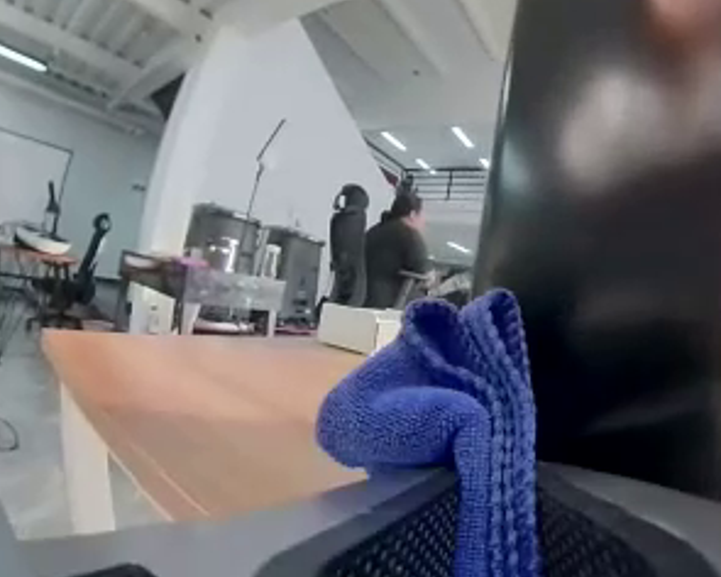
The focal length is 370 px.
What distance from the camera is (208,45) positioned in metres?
2.781

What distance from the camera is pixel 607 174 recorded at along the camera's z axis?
10.1cm

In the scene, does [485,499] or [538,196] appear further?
[538,196]

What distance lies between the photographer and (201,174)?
3017 millimetres

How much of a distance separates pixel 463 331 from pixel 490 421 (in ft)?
0.088

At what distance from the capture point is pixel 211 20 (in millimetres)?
2818

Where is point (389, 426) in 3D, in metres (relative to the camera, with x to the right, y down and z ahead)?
(0.007, 0.039, 0.103)

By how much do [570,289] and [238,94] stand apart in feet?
11.672

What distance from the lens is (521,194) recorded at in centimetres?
12.3

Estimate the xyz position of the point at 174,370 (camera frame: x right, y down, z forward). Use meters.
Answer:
(-0.223, 0.094, 0.447)

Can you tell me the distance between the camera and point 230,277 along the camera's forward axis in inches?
69.74

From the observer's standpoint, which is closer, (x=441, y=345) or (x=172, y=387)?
(x=441, y=345)

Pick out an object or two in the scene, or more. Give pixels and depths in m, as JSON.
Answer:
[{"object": "cloth", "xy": [463, 460], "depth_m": 0.091}]

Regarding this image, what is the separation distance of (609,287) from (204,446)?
279 mm

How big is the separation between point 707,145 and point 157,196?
330.7 centimetres

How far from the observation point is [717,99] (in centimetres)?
7.5

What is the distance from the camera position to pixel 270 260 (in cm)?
198.1

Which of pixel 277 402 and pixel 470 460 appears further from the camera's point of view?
pixel 277 402
